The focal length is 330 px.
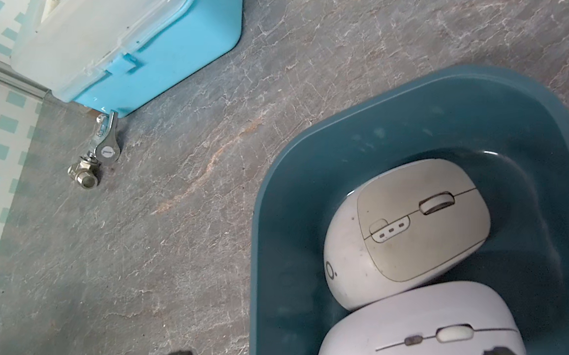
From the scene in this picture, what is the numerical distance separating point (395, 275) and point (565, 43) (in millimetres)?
165

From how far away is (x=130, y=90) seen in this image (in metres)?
0.46

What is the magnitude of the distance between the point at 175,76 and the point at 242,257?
251 millimetres

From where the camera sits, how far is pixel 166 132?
0.44 meters

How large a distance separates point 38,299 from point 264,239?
48.3 centimetres

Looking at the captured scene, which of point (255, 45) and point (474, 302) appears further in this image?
point (255, 45)

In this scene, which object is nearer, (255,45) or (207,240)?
(207,240)

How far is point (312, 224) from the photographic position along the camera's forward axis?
0.23 metres

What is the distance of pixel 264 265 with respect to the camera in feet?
0.62

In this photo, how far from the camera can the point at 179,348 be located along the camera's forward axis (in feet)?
1.01

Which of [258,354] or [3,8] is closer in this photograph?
[258,354]

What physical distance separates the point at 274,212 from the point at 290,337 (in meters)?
0.07

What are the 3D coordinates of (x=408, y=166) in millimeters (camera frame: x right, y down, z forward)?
(73, -6, 183)

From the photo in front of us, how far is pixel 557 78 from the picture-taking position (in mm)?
172

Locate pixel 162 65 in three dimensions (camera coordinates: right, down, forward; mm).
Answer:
(-138, -122, 423)

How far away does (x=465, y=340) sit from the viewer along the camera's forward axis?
0.420 ft

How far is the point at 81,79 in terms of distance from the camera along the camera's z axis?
1.449ft

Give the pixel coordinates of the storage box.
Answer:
(461, 77)
